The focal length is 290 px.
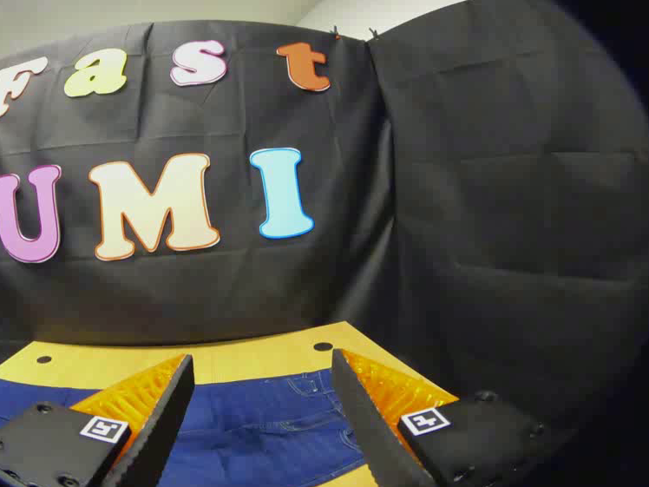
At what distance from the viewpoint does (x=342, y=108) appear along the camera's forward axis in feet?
2.98

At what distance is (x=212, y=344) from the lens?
65.4cm

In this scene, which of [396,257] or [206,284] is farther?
[396,257]

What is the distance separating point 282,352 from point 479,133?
2.862 feet

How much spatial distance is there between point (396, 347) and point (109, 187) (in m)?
1.14

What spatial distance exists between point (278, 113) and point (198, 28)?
560 mm

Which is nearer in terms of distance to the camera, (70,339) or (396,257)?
(70,339)

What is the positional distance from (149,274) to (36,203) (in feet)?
1.28

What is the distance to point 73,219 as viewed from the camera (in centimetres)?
47.3

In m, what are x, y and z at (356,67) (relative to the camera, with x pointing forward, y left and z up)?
(0.943, -0.185, 0.823)

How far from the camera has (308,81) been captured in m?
0.85

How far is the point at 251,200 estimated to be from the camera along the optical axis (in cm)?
72.7

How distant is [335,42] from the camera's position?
93.3 centimetres

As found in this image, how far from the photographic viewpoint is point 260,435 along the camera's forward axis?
347 mm

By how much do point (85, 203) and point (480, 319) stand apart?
1150mm

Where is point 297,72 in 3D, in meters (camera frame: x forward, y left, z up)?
(0.834, 0.060, 0.705)

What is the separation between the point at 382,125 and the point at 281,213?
0.59m

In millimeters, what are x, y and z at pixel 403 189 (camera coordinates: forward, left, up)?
(945, -289, 209)

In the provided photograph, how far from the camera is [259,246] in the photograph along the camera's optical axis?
72.6 centimetres

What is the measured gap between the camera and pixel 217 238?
66.7cm
